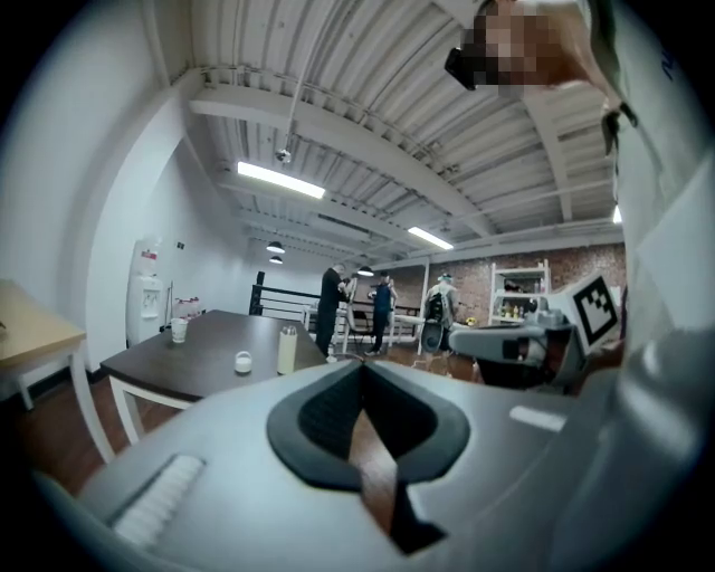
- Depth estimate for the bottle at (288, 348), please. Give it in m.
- Roughly 0.5 metres
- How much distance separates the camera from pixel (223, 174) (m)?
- Roughly 2.4 metres
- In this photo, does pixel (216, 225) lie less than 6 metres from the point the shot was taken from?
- Yep
